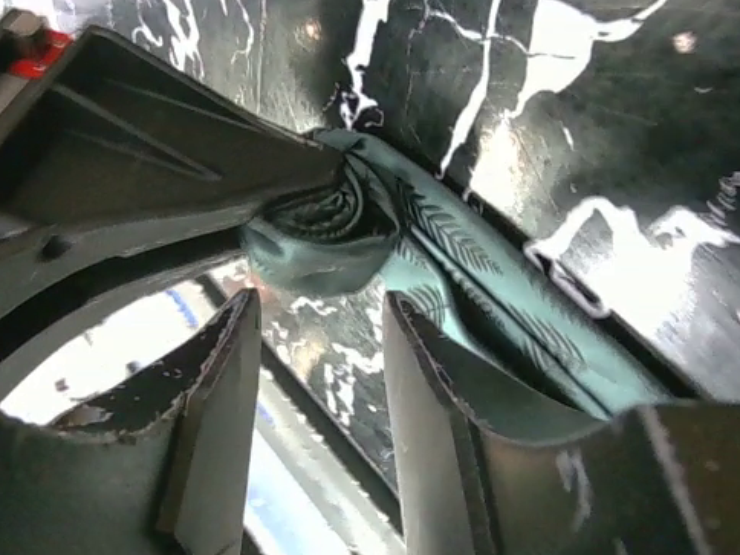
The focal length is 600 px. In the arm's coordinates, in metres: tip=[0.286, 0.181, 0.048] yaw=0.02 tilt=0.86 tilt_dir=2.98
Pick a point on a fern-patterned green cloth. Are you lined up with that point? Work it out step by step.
Fern-patterned green cloth: pixel (393, 223)
Going straight down, the gripper lands at: (423, 232)
Error right in the image ≈ -0.007 m
Error up in the image ≈ 0.000 m
Image right, in the arm's axes = (cos(yaw), sin(yaw)) = (cos(0.02), sin(0.02)) = (1.000, 0.020)
Image up, in the arm's axes = (-sin(yaw), cos(yaw)) = (-0.020, 1.000)
Move = error right × image right + error up × image up = -0.007 × (1.000, 0.020) + 0.000 × (-0.020, 1.000) = (-0.007, 0.000) m
Goal = tip + move = (0.286, 0.181) + (-0.007, 0.000) = (0.279, 0.181) m
Length of the move = √((-0.007)² + 0.000²) = 0.007 m
Lined up (within 0.02 m)? 0.007 < 0.02, so yes
